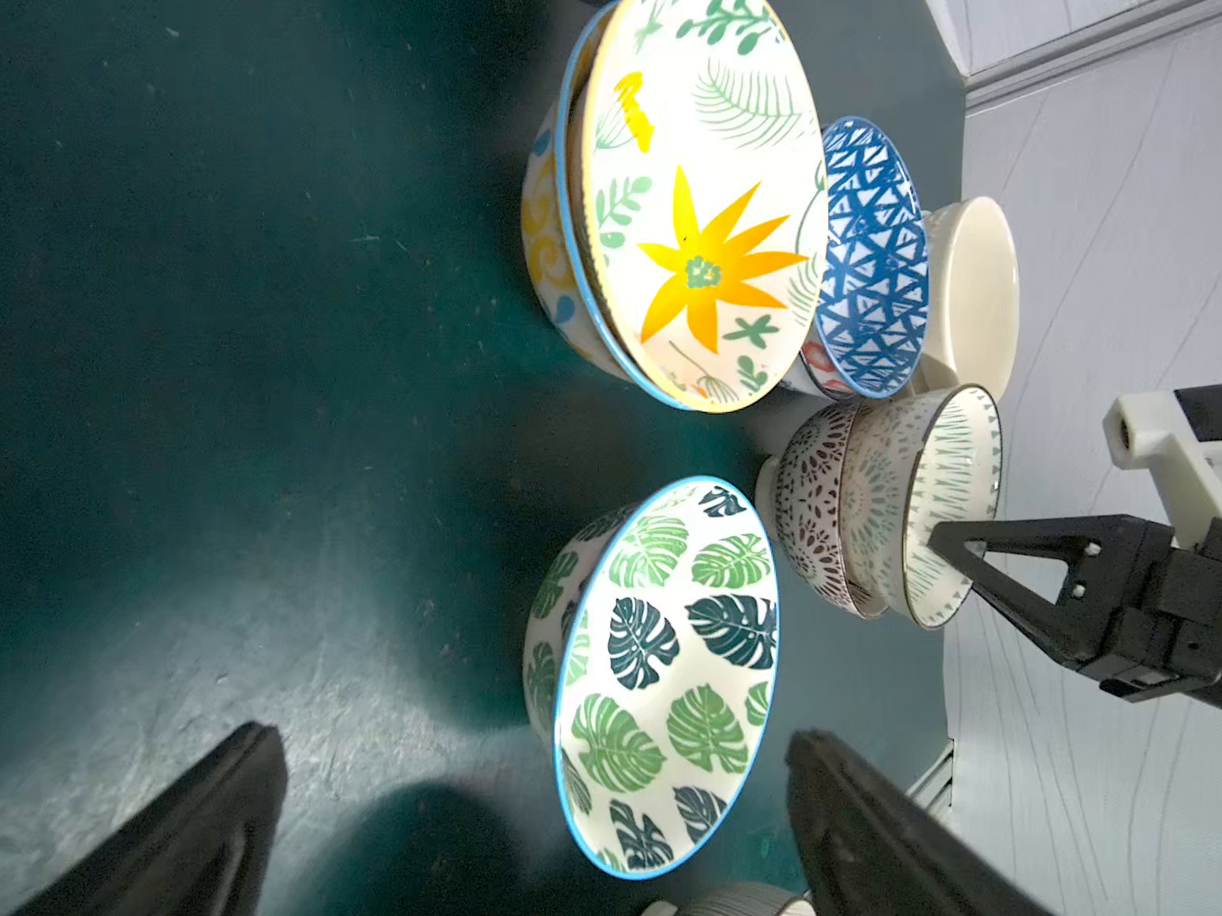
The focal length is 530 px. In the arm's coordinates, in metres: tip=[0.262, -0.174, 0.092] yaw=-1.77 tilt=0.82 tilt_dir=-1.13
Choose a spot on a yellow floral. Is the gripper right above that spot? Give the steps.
Yellow floral: pixel (709, 264)
Where the gripper would land: (359, 641)
Gap right in the image ≈ 0.125 m
Gap up in the image ≈ 0.121 m
Image right, in the arm's axes = (cos(yaw), sin(yaw)) = (cos(-1.77), sin(-1.77)) = (-0.198, -0.980)
Image up, in the arm's axes = (-sin(yaw), cos(yaw)) = (0.980, -0.198)
Move = gap right × image right + gap up × image up = 0.125 × (-0.198, -0.980) + 0.121 × (0.980, -0.198) = (0.094, -0.146) m
Goal = tip + move = (0.262, -0.174) + (0.094, -0.146) = (0.356, -0.320) m
Length of the move = √(0.094² + (-0.146)²) = 0.174 m
Lined up (within 0.02 m)? 0.174 ≥ 0.02, so no
